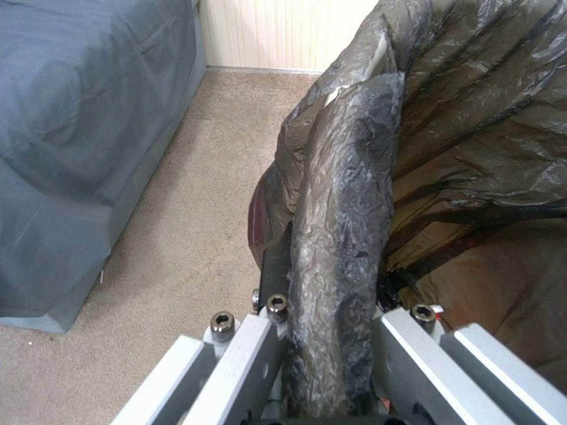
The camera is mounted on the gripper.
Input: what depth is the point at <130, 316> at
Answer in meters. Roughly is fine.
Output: It's 0.56 m away.
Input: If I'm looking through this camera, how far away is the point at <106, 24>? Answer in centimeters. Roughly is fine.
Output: Roughly 52 cm from the viewpoint.
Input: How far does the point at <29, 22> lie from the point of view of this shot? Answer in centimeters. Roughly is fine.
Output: It's about 52 cm away.
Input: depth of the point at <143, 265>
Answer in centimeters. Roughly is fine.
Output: Its depth is about 62 cm.
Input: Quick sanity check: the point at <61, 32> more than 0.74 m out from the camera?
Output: No.
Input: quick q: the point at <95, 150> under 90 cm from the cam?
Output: Yes.
